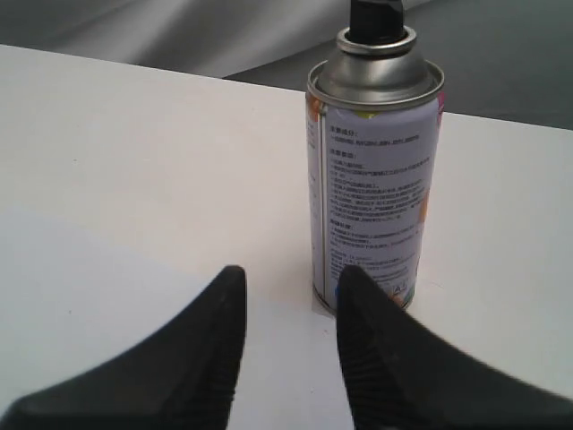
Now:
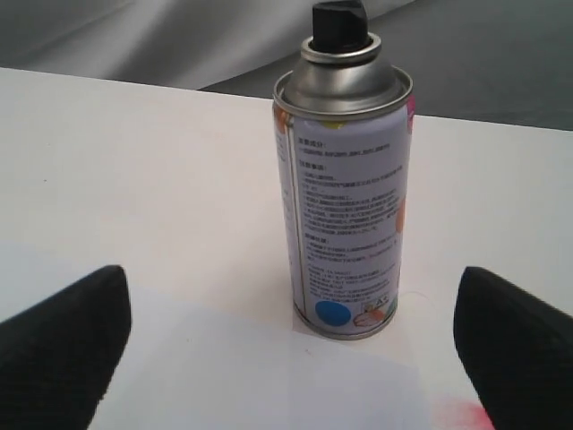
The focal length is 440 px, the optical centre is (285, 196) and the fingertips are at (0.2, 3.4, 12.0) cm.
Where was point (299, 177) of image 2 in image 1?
[328, 165]
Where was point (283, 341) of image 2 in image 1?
[302, 322]
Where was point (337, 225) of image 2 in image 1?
[362, 212]
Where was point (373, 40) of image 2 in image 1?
[409, 34]
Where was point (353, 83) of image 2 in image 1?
[386, 75]
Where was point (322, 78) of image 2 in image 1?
[357, 68]
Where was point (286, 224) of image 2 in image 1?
[311, 210]
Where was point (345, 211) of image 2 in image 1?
[371, 199]
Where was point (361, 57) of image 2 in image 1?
[396, 50]
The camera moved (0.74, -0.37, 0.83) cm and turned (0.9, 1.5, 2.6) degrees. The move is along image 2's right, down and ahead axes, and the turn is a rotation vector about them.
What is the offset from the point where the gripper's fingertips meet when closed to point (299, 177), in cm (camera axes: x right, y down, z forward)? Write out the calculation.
Same point in image 1: (328, 165)
Lens distortion: small
With the camera's turn undone = (328, 165) rotated by (-0.9, -1.5, -2.6) degrees = (315, 170)
Shift in x = 315 - 299 = 16 px
Pixels from centre = 315 - 285 = 30 px
Depth = (focal length * move right - pixels from centre * move ahead) / shift = (440 * 0.74 - 30 * 0.83) / 16 = (325.6 - 24.9) / 16 = 300.7 / 16 = 18.8 cm
Right of the camera = (x - centre x) * depth / focal length = (299 - 285) * 18.8 / 440 = 0.6 cm
Down from the camera = (y - centre y) * depth / focal length = (177 - 196) * 18.8 / 440 = -0.8 cm
Offset = (right, down, depth) - fingertips = (0.6, -0.8, 18.8) - (0.2, 3.4, 12.0) = (0.4, -4.2, 6.8) cm
Would closing now pinch that exact spot? no
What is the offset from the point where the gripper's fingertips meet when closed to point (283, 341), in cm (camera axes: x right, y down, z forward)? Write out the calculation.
Same point in image 1: (302, 322)
Lens distortion: small
With the camera's turn undone = (302, 322) rotated by (-0.9, -1.5, -2.6) degrees = (296, 329)
Shift in x = 296 - 283 = 13 px
Pixels from centre = 296 - 285 = 11 px
Depth = (focal length * move right - pixels from centre * move ahead) / shift = (440 * 0.74 - 11 * 0.83) / 13 = (325.6 - 9.13) / 13 = 316.47 / 13 = 24.3 cm
Right of the camera = (x - centre x) * depth / focal length = (283 - 285) * 24.3 / 440 = -0.1 cm
Down from the camera = (y - centre y) * depth / focal length = (341 - 196) * 24.3 / 440 = 8.0 cm
Offset = (right, down, depth) - fingertips = (-0.1, 8.0, 24.3) - (0.2, 3.4, 12.0) = (-0.3, 4.6, 12.3) cm
Would closing now pinch that exact spot? no
